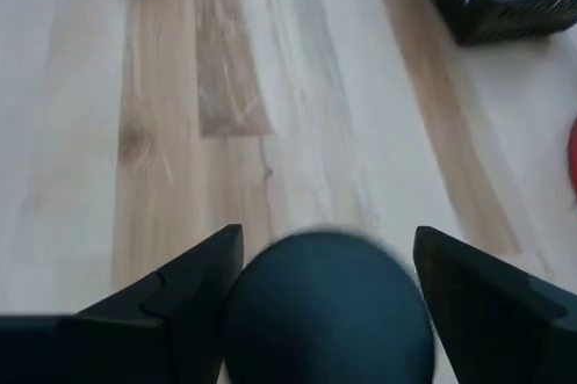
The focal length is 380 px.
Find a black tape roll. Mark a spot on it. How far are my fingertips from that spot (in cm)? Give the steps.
Where the fingertips would meet: at (331, 242), depth ≈ 10.9 cm
Black tape roll: at (327, 306), depth ≈ 7.4 cm
Forward = object depth − fingertip depth = 7.4 − 10.9 = -3.5 cm
Right of the fingertips ≈ -0.4 cm
Down from the fingertips ≈ 0.7 cm
Distance = √(forward² + right² + down²) = √((-3.5)² + (-0.4)² + 0.7²) = 3.6 cm
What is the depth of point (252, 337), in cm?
7.6
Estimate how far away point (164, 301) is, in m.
0.06
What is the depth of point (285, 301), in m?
0.08
